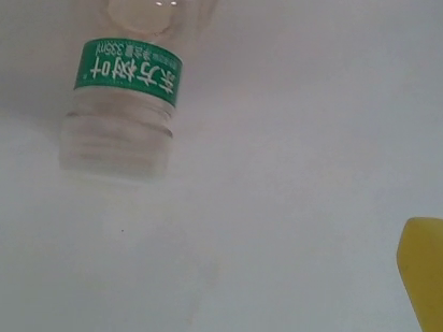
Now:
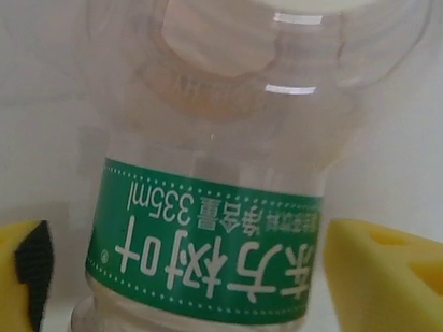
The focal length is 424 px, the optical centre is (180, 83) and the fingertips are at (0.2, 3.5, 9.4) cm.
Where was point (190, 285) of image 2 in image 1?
[122, 76]
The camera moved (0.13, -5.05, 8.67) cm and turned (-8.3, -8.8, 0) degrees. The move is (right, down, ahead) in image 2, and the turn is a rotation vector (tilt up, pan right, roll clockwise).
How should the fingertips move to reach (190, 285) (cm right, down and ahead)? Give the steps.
Match in image 1: (122, 76)
Lens distortion: small
With the camera's turn undone = (122, 76) rotated by (8.3, 8.8, 0) degrees = (187, 14)
Shift in y = 14 - 285 = -271 px
Pixels from centre = 14 - 83 = -69 px
Depth = (focal length · move down - pixels from centre · move ahead) / shift = (424 · (-5.05) - (-69) · 8.67) / (-271) = (-2141.2 - (-598.23)) / (-271) = -1542.97 / (-271) = 5.7 cm
Right of the camera = (x - centre x) · depth / focal length = (190 - 180) · 5.7 / 424 = 0.1 cm
Down from the camera = (y - centre y) · depth / focal length = (285 - 83) · 5.7 / 424 = 2.7 cm
Offset = (right, down, depth) - fingertips = (0.1, 2.7, 5.7) - (0.2, 3.5, 9.4) = (-0.1, -0.8, -3.7) cm
If I closed now, would that point be between the fingertips? no
